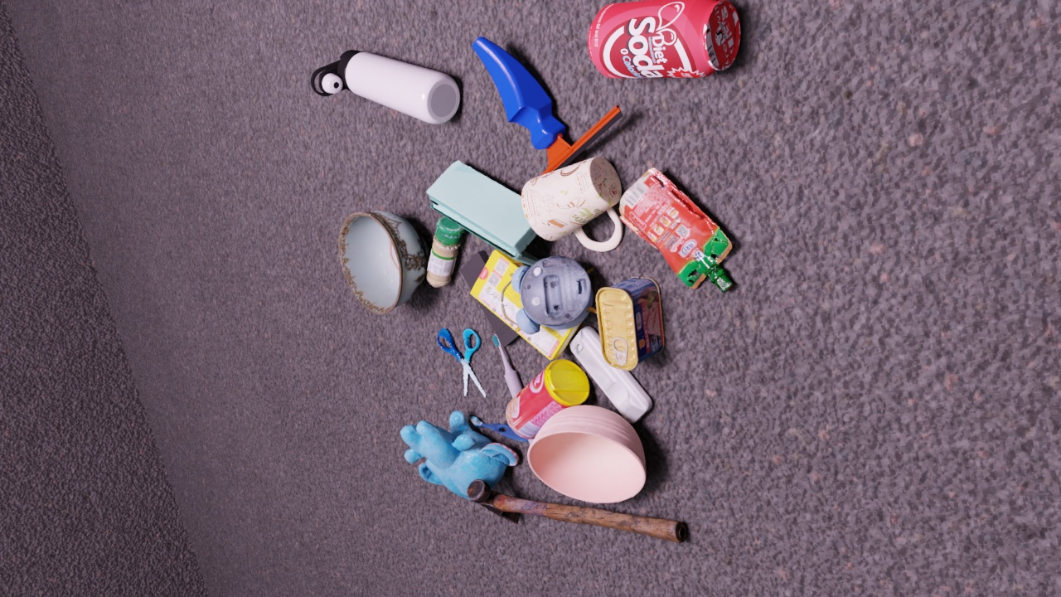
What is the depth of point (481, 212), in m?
0.988
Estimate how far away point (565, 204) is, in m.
0.863
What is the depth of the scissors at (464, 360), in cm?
119.6
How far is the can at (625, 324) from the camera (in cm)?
89.6
